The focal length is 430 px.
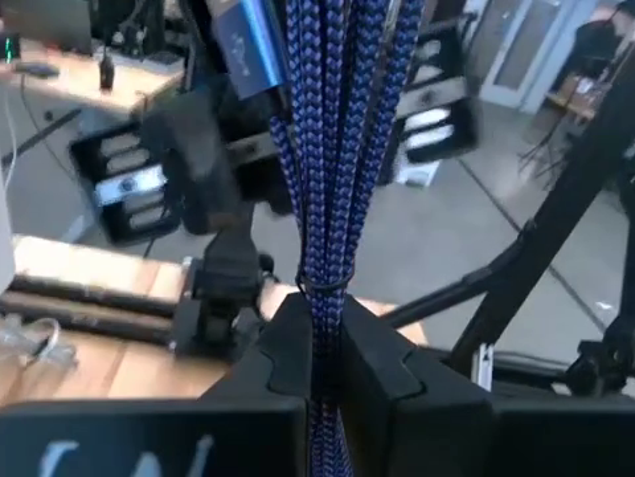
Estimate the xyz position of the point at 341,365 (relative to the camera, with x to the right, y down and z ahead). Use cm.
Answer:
(0.5, 2.6, 8.9)

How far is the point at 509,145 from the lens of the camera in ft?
17.424

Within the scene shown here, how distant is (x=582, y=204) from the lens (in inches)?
19.75

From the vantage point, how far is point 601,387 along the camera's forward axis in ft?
2.286

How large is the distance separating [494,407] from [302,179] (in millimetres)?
61

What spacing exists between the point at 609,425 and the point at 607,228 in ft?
16.521

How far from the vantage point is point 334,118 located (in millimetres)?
83

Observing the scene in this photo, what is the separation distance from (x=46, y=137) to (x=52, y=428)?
10.502ft

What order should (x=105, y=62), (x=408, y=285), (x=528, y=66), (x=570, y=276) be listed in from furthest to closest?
(x=528, y=66)
(x=570, y=276)
(x=408, y=285)
(x=105, y=62)

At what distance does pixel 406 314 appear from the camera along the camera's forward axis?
1.907ft

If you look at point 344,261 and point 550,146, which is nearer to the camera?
point 344,261

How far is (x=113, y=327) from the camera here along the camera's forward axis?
1.857ft

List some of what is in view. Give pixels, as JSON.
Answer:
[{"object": "blue cable", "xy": [323, 172]}]

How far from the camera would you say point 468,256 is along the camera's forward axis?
2.953 metres

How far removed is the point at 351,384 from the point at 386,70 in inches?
2.42

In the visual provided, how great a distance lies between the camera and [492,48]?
483.6 cm

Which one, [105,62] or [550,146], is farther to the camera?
[550,146]

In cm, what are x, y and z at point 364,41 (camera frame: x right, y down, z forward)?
(0.8, -3.6, 7.9)
